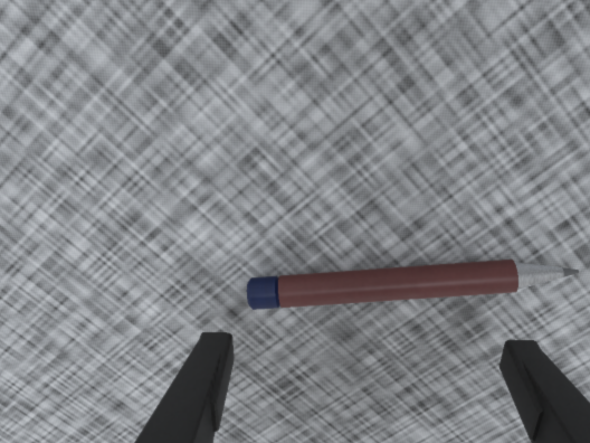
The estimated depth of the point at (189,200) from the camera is fifteen centimetres.
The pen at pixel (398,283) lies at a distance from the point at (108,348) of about ten centimetres.
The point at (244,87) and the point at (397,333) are nine centimetres apart.
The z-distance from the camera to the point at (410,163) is fourteen centimetres.
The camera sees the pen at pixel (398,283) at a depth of fifteen centimetres.
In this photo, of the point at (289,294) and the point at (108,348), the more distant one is the point at (108,348).
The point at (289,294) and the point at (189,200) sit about four centimetres from each other.
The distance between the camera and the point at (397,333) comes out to seventeen centimetres.
